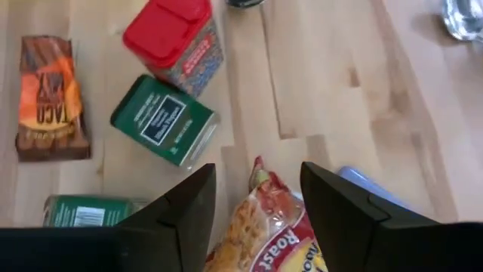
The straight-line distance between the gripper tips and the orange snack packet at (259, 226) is 0.08 m.
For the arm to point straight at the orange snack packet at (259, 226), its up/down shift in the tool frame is 0.07 m down.
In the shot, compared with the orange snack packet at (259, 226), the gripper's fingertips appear higher.
